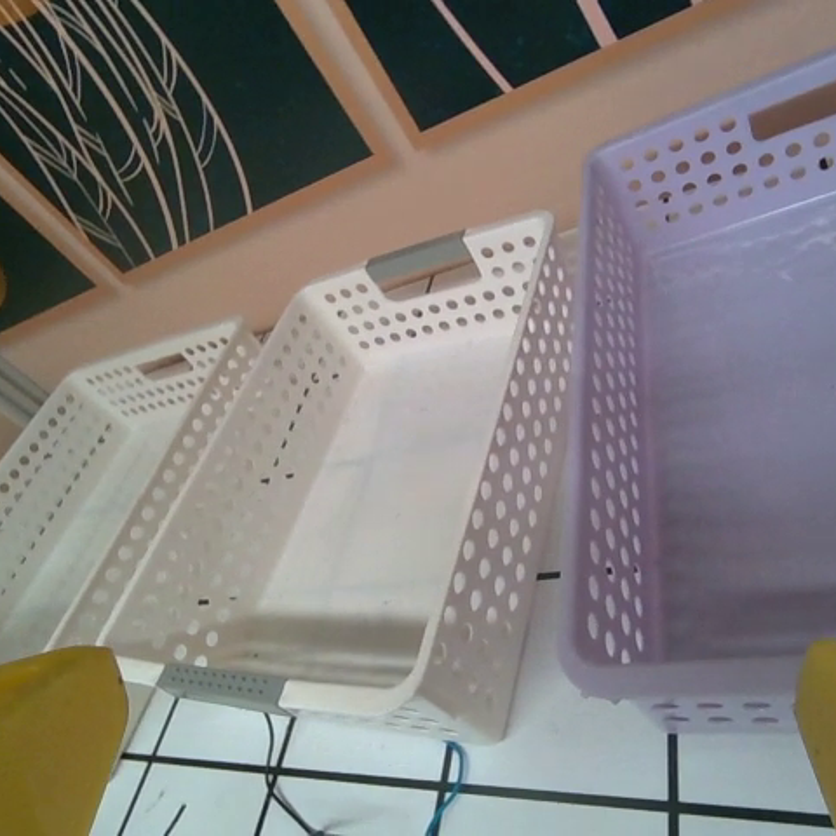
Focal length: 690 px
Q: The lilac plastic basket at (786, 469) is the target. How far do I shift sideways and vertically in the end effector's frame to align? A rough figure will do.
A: 15 centimeters right / 8 centimeters down
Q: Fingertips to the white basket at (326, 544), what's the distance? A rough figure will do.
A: Approximately 35 centimeters
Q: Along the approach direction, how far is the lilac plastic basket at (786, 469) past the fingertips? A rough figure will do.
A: Approximately 20 centimeters
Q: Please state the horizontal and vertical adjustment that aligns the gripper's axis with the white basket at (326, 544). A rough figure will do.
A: 8 centimeters left / 19 centimeters down
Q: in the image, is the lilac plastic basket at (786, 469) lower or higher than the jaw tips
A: Higher
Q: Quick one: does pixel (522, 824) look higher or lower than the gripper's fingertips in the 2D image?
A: Lower
